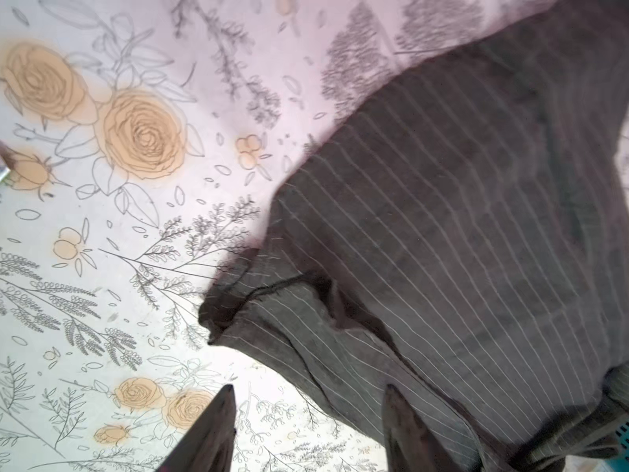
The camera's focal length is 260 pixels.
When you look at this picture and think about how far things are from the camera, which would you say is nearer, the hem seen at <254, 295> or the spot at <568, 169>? hem seen at <254, 295>
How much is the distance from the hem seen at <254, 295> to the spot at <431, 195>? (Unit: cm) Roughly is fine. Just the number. 12
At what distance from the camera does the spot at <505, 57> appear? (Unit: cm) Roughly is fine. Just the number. 16
